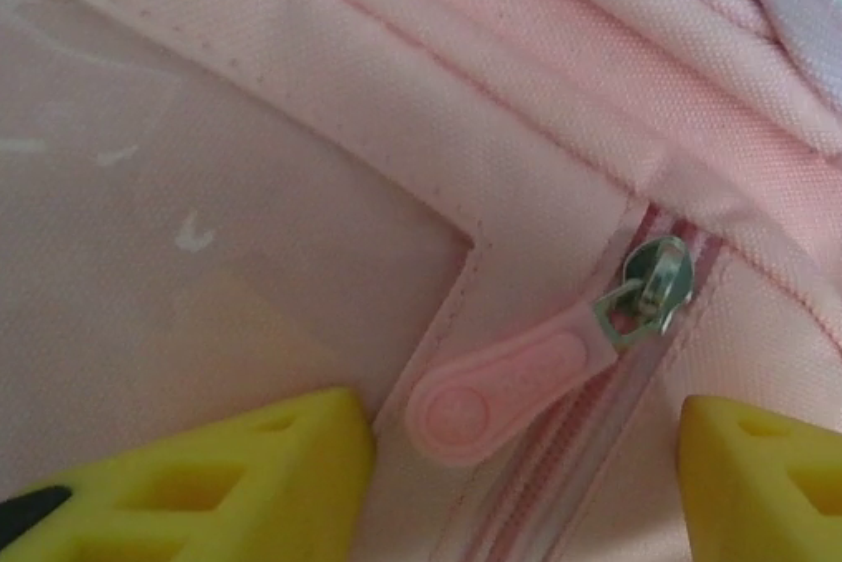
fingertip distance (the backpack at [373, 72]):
5.4 cm.
